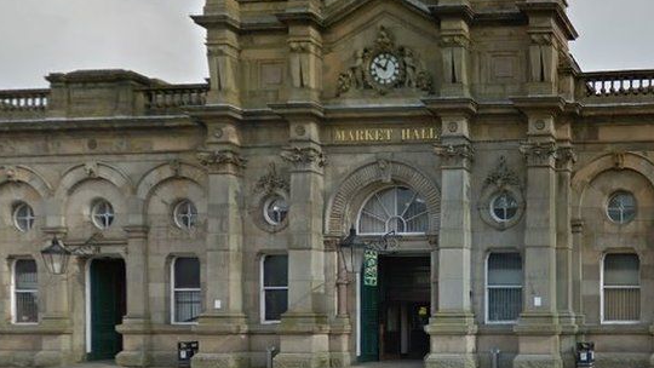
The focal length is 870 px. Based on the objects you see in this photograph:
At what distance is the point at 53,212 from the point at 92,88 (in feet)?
15.8

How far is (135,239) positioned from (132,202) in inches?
52.5

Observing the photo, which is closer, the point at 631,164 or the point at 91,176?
the point at 631,164

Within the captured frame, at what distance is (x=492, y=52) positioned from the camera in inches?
1132

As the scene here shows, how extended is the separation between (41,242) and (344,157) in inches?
479

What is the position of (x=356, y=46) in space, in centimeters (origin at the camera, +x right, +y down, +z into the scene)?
(105, -476, 3026)

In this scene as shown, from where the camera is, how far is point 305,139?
29.5 m

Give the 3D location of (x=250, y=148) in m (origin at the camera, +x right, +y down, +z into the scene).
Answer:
(-2.69, -1.26, 31.15)

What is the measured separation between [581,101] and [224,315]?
14.2 meters

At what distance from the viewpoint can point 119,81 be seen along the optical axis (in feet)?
109

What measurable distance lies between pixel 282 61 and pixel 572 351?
45.9 ft

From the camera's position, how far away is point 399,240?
1170 inches

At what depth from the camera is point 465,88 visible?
1111 inches

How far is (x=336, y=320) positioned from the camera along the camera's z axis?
2971cm

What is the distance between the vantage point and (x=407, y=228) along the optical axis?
30.0 m

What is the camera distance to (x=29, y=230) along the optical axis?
34.0 m

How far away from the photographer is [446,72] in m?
28.3

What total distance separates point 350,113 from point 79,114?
1071 cm

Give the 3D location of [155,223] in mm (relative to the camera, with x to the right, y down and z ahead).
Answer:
(-6222, 1450, 32487)
